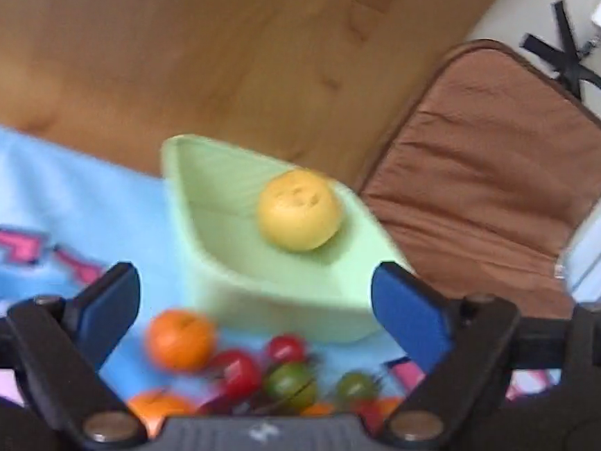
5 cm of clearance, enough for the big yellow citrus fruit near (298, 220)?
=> no
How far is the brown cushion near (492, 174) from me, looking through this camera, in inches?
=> 21.0 in
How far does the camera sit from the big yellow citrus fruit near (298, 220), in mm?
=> 383 mm
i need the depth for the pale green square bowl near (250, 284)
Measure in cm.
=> 26.5 cm
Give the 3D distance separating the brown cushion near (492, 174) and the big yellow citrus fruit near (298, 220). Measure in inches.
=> 10.7 in
